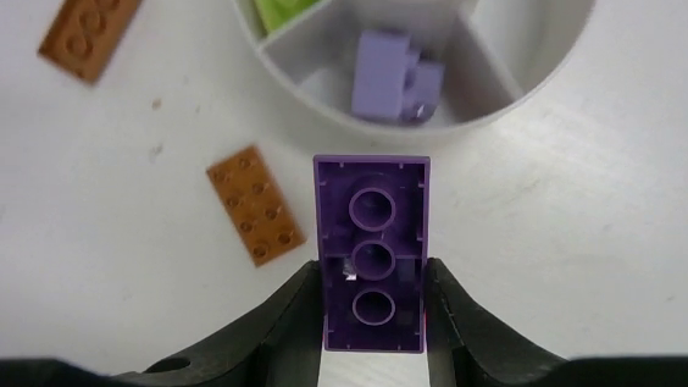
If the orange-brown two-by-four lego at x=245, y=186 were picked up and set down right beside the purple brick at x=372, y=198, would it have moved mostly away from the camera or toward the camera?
toward the camera
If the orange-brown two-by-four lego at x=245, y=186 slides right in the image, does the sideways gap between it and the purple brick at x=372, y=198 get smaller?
yes
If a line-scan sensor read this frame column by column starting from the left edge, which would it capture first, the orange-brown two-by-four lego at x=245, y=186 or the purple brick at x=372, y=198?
the orange-brown two-by-four lego
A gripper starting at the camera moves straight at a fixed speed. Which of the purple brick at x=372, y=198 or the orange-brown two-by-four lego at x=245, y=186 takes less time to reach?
the purple brick
